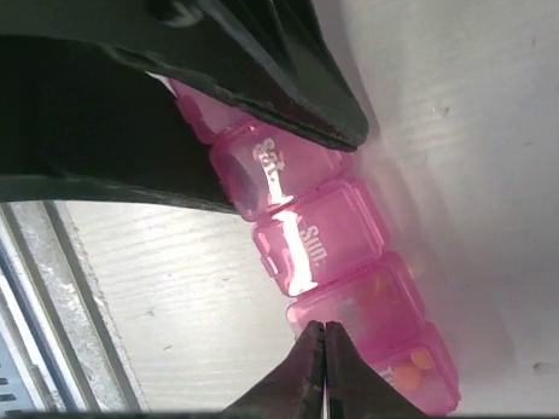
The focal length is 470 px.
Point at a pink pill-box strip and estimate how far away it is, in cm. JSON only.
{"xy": [321, 238], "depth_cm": 15.0}
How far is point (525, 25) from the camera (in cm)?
13.3
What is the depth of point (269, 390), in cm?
9.0
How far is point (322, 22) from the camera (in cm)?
15.1
